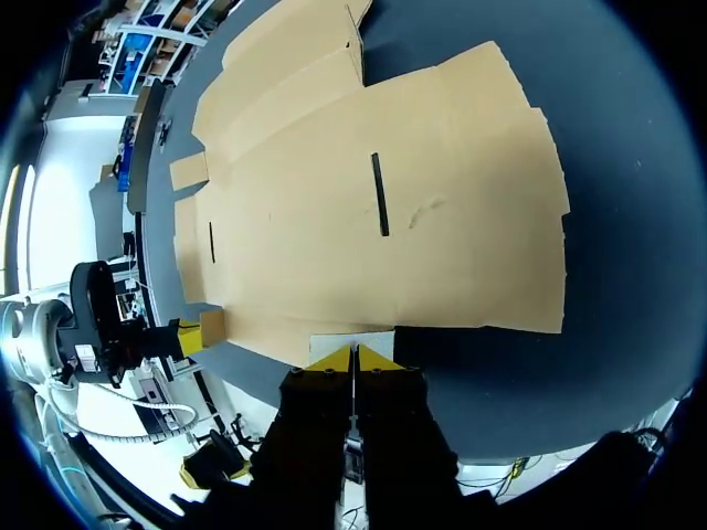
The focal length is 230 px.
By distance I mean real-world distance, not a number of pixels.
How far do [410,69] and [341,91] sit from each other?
46 mm

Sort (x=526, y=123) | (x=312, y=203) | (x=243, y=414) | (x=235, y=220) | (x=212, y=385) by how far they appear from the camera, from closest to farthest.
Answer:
(x=526, y=123) → (x=312, y=203) → (x=235, y=220) → (x=243, y=414) → (x=212, y=385)

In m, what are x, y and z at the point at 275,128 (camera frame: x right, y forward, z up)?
(-0.062, 0.149, 0.105)

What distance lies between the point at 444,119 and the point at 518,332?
4.27 inches

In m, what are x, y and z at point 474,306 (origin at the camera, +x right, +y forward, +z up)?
(0.055, 0.098, -0.019)

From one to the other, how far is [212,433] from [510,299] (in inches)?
114.21

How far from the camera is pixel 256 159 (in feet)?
0.53

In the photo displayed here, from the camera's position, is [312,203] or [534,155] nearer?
[534,155]

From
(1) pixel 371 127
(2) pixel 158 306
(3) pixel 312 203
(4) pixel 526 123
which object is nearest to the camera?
(4) pixel 526 123

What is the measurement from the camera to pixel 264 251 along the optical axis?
0.546ft

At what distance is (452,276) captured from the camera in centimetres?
10.2

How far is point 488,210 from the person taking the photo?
0.09 meters

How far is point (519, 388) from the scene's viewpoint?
86mm

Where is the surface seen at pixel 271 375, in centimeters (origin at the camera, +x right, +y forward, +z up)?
(-7.8, 18.8, -10.2)

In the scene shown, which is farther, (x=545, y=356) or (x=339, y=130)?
(x=339, y=130)

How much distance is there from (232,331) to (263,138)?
0.19 m

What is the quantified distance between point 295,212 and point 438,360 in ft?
0.40

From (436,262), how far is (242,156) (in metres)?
0.18

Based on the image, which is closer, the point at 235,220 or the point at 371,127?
the point at 371,127

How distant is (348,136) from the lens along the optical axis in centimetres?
11.9

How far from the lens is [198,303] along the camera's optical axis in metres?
0.26

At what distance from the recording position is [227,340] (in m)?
0.22

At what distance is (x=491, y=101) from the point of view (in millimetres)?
77
